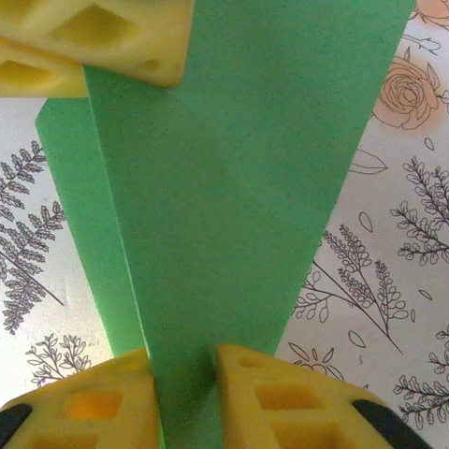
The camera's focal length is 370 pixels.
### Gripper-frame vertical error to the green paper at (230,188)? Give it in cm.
3.9 cm up

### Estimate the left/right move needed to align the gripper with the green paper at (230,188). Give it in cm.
1.1 cm right

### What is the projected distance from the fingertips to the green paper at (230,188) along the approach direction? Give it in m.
approximately 0.022 m

